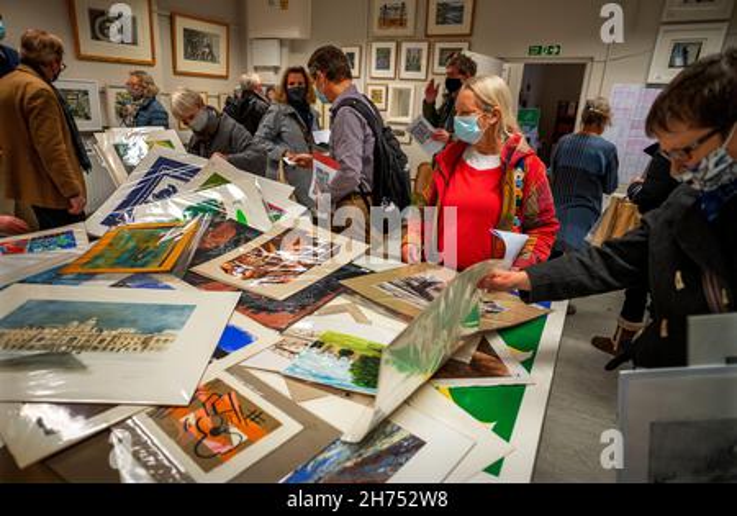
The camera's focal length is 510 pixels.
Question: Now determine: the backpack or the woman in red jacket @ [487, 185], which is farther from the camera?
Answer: The backpack, by depth.

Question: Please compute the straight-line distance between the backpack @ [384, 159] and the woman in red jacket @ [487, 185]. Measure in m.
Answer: Just about 0.74 m.

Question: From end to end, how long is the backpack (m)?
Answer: It comes to about 0.53 m.

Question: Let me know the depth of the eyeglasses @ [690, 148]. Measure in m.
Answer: Its depth is about 0.98 m.

